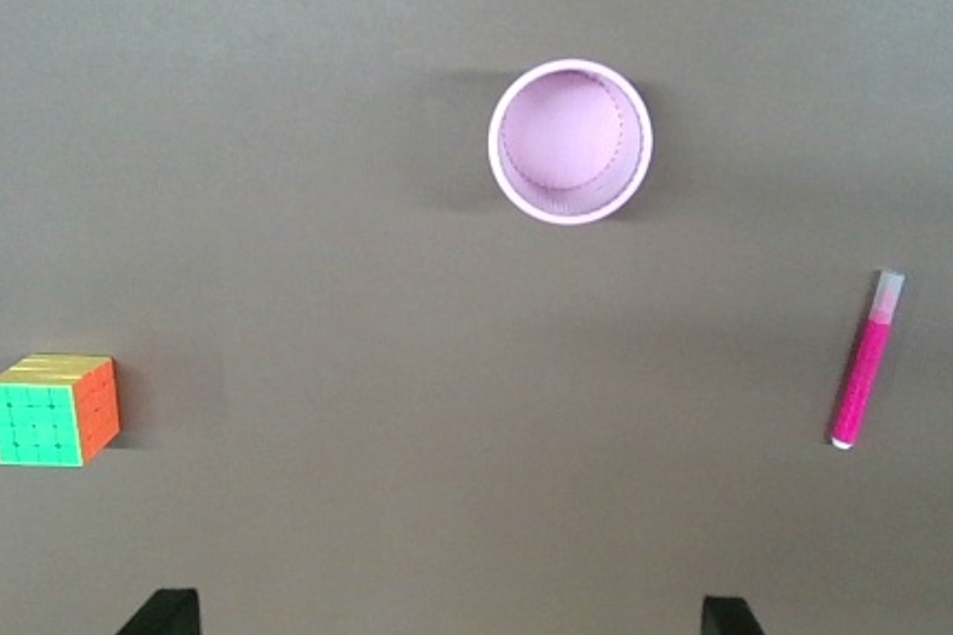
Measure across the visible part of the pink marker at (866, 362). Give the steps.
True size ≈ 13.1 cm
Edges: (841, 448), (893, 272)
Apparent size = √((893 − 841)² + (448 − 272)²) = 184 px
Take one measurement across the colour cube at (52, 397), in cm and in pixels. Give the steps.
True size ≈ 7.9 cm
Edges: (52, 355), (52, 465)
Apparent size = 465 − 355 = 110 px
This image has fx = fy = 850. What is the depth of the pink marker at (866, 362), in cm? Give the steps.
Distance = focal length × true size / apparent size = 850 × 13.1 / 184 = 60.5 cm
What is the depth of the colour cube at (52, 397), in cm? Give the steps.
Distance = focal length × true size / apparent size = 850 × 7.9 / 110 = 61.0 cm
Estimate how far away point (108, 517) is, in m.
0.653
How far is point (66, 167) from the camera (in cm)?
57.3
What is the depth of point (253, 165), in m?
0.571
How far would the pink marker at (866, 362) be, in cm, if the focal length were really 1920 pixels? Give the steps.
Distance = focal length × true size / apparent size = 1920 × 13.1 / 184 = 136.7 cm
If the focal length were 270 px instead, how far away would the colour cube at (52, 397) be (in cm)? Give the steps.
Distance = focal length × true size / apparent size = 270 × 7.9 / 110 = 19.4 cm
